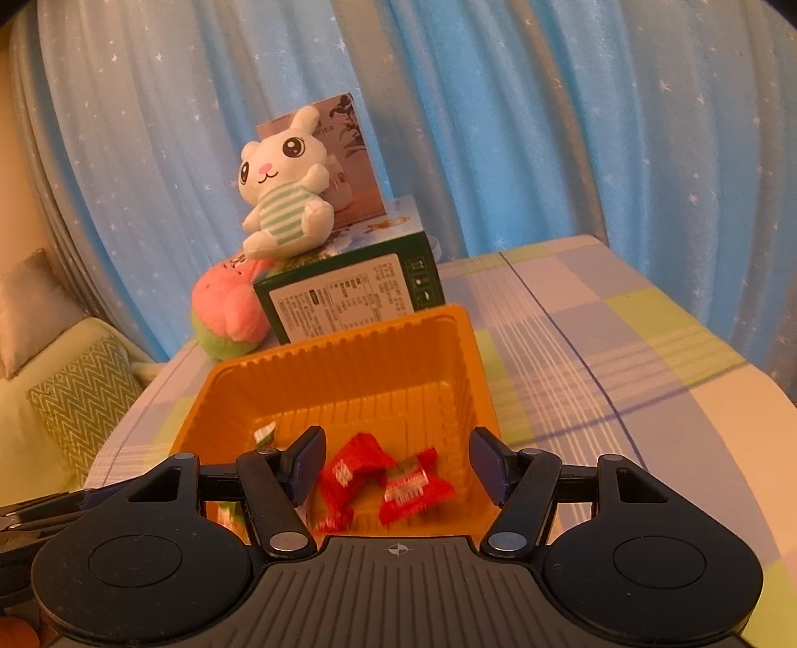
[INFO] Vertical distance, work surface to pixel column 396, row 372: 2.7 centimeters
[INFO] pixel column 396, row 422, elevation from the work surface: 0.0 centimeters
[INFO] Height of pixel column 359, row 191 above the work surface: 16.6 centimeters
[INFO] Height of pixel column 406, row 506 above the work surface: 3.1 centimeters
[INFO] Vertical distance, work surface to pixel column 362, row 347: 5.9 centimeters
